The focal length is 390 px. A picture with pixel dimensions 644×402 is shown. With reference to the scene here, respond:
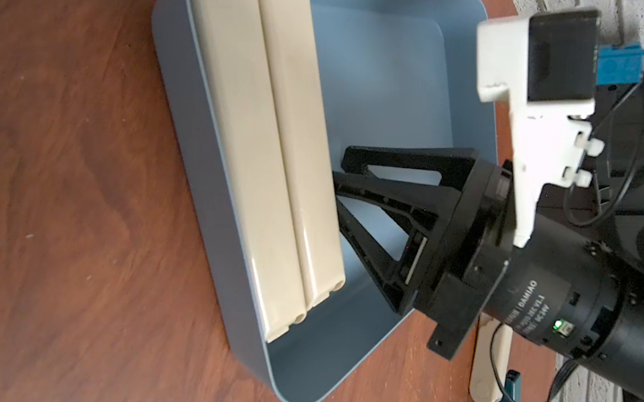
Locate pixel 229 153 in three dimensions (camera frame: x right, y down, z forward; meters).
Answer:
(-0.034, -0.017, 0.162)

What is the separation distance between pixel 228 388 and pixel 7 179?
0.124 metres

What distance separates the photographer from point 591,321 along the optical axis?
0.163m

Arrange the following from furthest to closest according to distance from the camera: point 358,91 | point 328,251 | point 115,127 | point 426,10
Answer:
point 426,10 > point 358,91 > point 328,251 > point 115,127

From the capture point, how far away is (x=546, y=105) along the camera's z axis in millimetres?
146

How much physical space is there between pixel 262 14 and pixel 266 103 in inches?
1.32

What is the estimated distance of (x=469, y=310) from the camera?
0.168m

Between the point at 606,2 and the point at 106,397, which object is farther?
the point at 606,2

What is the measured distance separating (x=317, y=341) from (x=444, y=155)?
12.1cm

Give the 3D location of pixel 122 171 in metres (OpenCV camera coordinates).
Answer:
(-0.076, -0.011, 0.172)

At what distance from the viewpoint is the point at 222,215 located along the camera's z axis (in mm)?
168

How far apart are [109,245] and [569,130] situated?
0.629 ft

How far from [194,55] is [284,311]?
0.106 m

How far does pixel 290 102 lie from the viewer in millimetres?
176

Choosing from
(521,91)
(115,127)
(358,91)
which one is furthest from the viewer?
(358,91)

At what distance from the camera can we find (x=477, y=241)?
17.5cm

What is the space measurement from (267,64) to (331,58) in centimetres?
8.7

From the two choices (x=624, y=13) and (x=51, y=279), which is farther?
(x=624, y=13)

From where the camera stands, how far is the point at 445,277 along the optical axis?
0.555 feet

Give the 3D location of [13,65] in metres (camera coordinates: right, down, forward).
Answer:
(-0.098, -0.042, 0.149)

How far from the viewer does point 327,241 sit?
0.200 meters

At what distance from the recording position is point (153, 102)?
0.585 ft

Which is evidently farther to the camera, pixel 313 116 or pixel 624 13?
pixel 624 13
